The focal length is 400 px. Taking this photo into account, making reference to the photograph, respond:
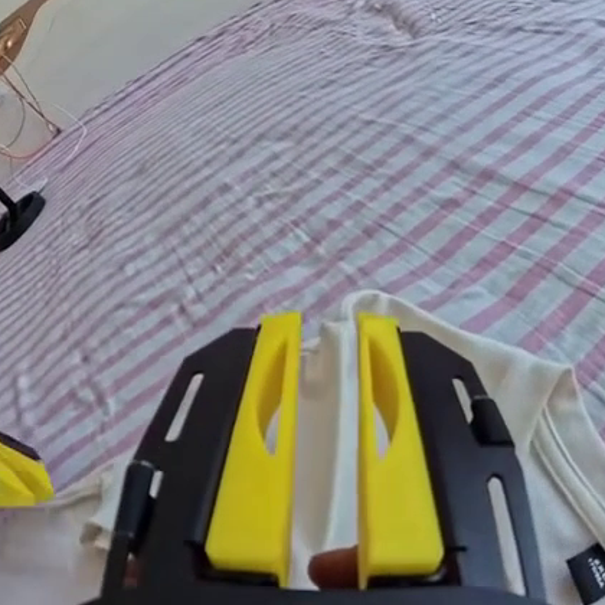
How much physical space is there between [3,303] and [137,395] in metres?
0.580

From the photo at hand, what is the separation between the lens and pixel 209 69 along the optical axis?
3.739 ft

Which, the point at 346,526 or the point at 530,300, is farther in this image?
the point at 530,300

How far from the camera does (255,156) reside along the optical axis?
24.39 inches

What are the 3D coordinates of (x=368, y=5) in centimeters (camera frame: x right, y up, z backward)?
(17.8, 87.0, -99.3)

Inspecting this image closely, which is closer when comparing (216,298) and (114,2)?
(216,298)

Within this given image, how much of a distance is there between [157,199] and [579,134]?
2.091ft

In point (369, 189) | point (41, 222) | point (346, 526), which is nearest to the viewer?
point (346, 526)

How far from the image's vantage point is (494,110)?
1.485ft

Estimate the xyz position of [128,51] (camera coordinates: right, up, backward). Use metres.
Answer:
(-0.690, 0.986, -1.344)

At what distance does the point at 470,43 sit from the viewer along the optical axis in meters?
0.608

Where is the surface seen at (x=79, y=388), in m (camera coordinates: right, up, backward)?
(-0.278, -0.103, -0.454)

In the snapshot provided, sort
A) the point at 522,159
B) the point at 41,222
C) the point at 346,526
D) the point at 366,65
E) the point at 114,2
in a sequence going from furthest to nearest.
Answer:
1. the point at 114,2
2. the point at 41,222
3. the point at 366,65
4. the point at 522,159
5. the point at 346,526

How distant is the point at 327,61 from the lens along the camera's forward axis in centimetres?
79.8

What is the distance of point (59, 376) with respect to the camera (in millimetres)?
488

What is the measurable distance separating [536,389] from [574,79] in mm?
482

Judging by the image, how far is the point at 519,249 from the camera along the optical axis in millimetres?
316

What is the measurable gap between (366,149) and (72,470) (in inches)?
20.46

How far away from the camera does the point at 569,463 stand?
19.4 centimetres

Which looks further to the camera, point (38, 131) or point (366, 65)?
point (38, 131)

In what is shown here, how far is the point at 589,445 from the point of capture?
0.193 metres

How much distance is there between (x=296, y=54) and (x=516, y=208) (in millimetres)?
808

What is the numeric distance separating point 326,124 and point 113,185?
19.93 inches
